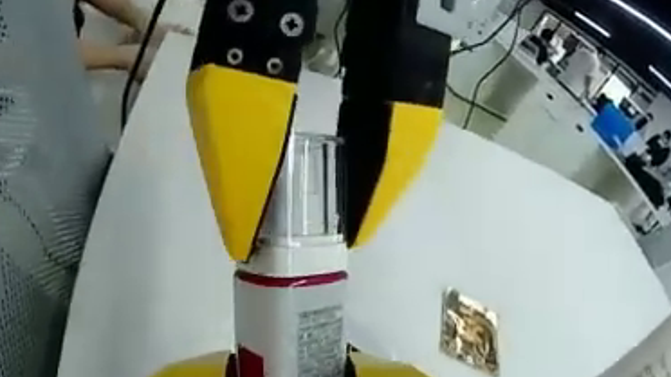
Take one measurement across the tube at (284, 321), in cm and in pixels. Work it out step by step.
Real span ≈ 3.1 cm
Opposite edges: (235, 321), (341, 321)
Span in pixels = 341 - 235 = 106 px
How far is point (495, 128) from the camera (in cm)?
304.6
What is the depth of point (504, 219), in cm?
42.4
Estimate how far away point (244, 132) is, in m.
0.08
